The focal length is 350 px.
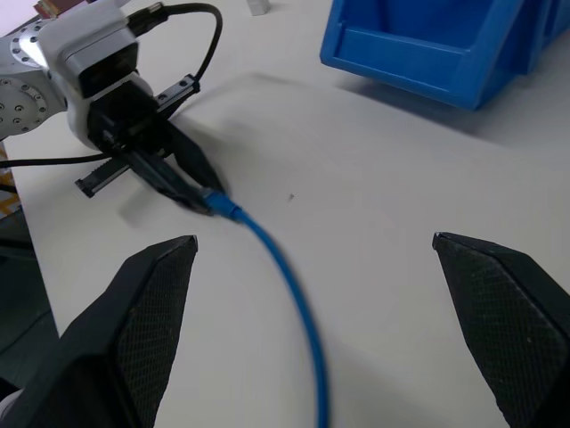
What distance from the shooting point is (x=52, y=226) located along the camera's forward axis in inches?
11.52

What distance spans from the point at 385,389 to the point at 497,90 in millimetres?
183

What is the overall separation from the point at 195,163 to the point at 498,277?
21.0cm

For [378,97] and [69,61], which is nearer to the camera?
[69,61]

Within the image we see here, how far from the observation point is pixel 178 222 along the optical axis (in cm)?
24.0

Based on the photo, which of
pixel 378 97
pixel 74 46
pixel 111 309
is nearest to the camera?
pixel 111 309

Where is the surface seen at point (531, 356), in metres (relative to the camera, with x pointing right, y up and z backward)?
(0.045, -0.026, -0.063)

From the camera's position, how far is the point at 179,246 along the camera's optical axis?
90 millimetres

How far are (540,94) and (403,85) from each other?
0.258 feet

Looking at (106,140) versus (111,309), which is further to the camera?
(106,140)

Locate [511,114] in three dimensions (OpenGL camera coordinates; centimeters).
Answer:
(13.3, 5.7, -20.0)

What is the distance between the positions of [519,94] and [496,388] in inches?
7.68

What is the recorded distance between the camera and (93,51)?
0.600 ft

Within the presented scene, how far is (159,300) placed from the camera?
0.241 feet

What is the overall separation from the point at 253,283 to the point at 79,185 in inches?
5.94

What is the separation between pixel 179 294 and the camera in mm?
87

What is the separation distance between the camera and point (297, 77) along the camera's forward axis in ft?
0.977

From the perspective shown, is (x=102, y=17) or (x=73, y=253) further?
(x=73, y=253)

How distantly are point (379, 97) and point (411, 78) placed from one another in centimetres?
5.3

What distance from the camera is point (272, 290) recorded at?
0.612 ft

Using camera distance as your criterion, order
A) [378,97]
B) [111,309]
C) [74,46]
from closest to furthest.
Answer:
[111,309]
[74,46]
[378,97]

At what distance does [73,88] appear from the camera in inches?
8.06

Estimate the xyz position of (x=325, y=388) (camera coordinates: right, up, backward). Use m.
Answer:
(0.019, -0.075, -0.150)
